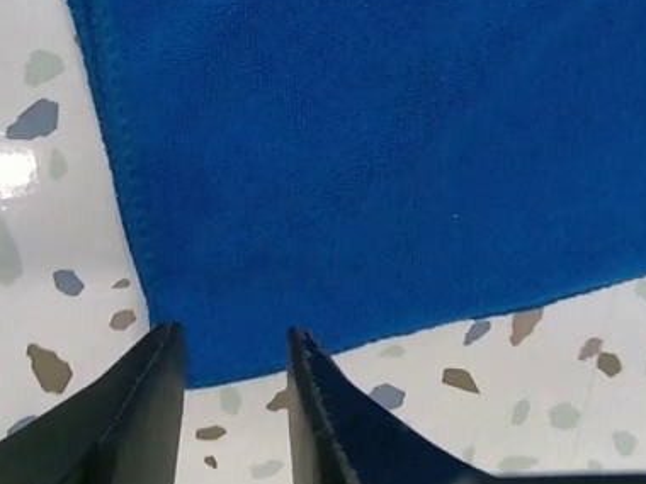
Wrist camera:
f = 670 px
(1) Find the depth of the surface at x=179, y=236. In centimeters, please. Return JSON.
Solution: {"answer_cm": 19.5}
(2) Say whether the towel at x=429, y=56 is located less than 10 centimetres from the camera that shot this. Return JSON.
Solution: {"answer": false}
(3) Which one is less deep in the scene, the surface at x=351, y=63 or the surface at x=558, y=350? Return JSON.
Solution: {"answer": "surface at x=351, y=63"}
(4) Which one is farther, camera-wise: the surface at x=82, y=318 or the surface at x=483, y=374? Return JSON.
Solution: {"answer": "surface at x=483, y=374"}
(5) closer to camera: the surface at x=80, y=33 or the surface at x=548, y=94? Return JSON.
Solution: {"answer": "surface at x=80, y=33"}
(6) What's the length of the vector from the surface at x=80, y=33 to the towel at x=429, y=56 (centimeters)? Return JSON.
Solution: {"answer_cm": 9.7}
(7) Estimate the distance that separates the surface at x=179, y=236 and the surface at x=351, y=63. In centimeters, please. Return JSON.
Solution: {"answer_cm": 7.1}
